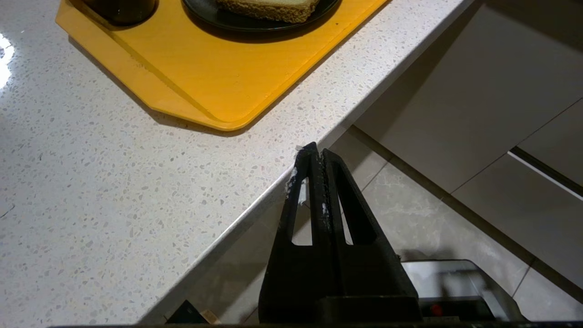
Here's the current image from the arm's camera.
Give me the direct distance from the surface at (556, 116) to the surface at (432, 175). 0.454 m.
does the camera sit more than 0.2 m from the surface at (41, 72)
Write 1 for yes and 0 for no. 1
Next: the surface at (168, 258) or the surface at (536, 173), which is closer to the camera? The surface at (168, 258).
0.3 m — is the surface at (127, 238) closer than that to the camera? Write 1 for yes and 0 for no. 1
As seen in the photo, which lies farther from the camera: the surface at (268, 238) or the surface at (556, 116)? The surface at (268, 238).
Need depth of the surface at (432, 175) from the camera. 1.027 m.
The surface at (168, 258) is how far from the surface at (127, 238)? 0.040 m.
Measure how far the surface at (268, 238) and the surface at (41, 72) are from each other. 0.863 m.
